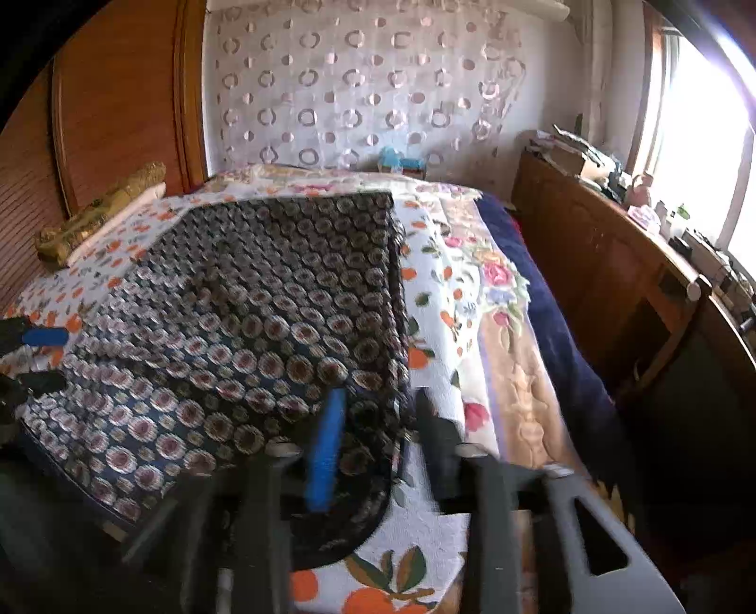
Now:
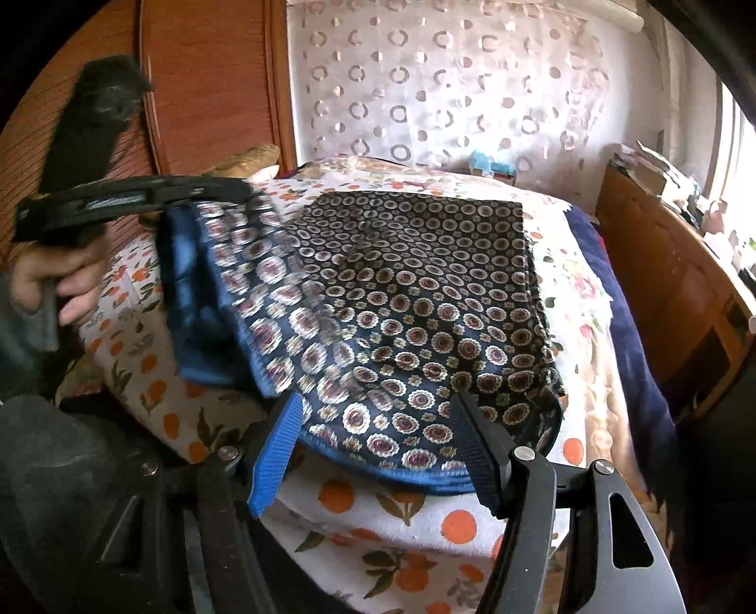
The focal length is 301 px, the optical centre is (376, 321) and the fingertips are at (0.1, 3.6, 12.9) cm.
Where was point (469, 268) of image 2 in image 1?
[317, 273]
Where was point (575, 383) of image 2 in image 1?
[452, 396]
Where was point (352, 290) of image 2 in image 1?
[189, 315]
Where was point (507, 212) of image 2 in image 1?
[370, 203]
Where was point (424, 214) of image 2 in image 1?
[280, 218]
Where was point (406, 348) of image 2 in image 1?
[232, 377]
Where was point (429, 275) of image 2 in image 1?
[264, 288]
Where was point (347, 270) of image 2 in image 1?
[189, 293]
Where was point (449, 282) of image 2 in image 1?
[287, 292]
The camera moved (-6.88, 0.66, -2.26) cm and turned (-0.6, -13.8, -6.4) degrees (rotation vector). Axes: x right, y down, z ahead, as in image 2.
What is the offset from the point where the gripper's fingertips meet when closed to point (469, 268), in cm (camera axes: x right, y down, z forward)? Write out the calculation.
Match in image 1: (317, 273)
Lens distortion: too large to triangulate
Estimated depth ≈ 26.5 cm
Right of the camera ≈ 8.7 cm
Down from the camera ≈ -4.9 cm
Offset = (right, down, depth) − fingertips = (8.7, -4.9, 26.5) − (0.1, 3.6, 12.9) = (8.6, -8.5, 13.6) cm
Between the fingers? no
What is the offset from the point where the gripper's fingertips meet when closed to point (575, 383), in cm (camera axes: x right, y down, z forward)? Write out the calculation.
Match in image 1: (452, 396)
Lens distortion: too large to triangulate
Estimated depth ≈ 20.9 cm
Right of the camera ≈ 16.9 cm
Down from the camera ≈ 5.2 cm
Offset = (right, down, depth) − fingertips = (16.9, 5.2, 20.9) − (0.1, 3.6, 12.9) = (16.8, 1.6, 8.0) cm
Between the fingers? no
